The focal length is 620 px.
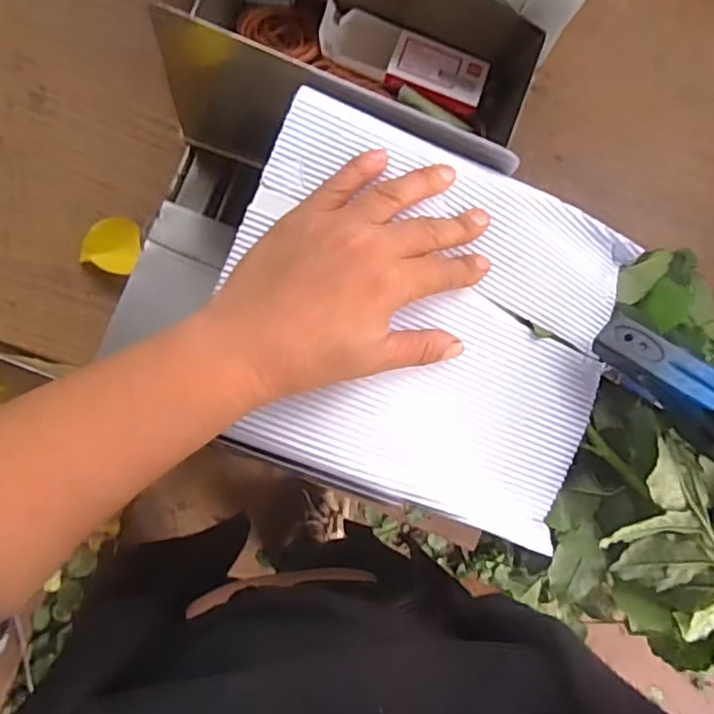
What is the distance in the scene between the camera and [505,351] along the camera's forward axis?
0.329 meters

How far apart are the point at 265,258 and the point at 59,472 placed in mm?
117

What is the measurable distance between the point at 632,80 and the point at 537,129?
0.296 feet

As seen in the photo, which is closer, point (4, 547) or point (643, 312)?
point (4, 547)

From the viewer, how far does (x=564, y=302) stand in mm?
340

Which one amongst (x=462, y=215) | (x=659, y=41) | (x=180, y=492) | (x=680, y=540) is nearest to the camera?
(x=462, y=215)

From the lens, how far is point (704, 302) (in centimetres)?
49.2

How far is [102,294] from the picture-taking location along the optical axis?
1.461 feet

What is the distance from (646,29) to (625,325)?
32.9 cm

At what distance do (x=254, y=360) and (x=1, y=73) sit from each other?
359 millimetres

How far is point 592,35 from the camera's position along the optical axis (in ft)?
1.655

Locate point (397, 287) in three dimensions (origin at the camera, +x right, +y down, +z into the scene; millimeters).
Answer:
(17, -30, 269)

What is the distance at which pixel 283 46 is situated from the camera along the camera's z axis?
43.4 centimetres

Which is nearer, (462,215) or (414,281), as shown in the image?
(414,281)

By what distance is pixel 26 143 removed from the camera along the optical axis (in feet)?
1.463

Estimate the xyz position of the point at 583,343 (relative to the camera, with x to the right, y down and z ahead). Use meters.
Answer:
(0.122, -0.007, 0.337)

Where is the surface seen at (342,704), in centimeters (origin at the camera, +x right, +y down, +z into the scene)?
(-0.6, 14.4, 25.8)

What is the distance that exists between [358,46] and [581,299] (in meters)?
0.246

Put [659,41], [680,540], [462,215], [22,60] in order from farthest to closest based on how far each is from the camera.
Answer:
[659,41] → [22,60] → [680,540] → [462,215]

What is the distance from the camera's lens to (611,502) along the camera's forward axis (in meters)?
0.352

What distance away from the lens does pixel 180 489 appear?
1.258 metres

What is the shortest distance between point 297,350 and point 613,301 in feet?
0.656

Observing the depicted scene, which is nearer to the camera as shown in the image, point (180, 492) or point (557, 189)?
point (557, 189)
